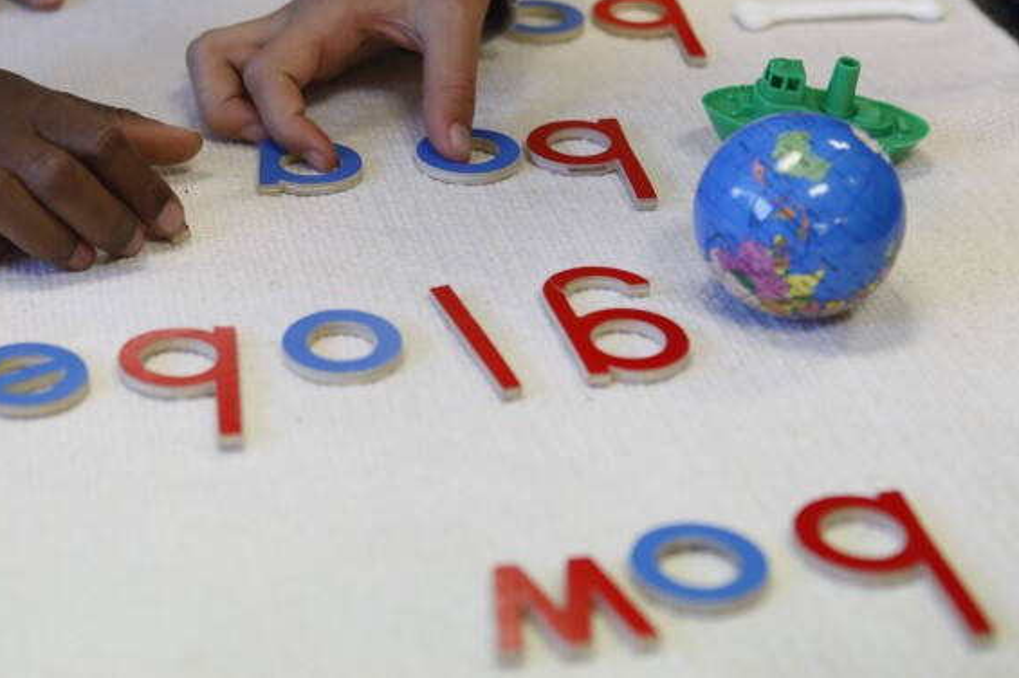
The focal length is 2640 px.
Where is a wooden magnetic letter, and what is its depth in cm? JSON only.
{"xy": [893, 563], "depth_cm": 56.4}
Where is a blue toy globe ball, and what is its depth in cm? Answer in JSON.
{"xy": [799, 215], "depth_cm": 61.1}
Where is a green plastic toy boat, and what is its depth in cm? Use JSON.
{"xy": [812, 100], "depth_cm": 70.9}
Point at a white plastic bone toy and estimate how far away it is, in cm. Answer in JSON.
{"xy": [835, 9], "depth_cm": 80.5}
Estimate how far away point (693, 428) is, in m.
0.605
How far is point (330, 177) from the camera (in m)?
0.696
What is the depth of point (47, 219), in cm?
65.0
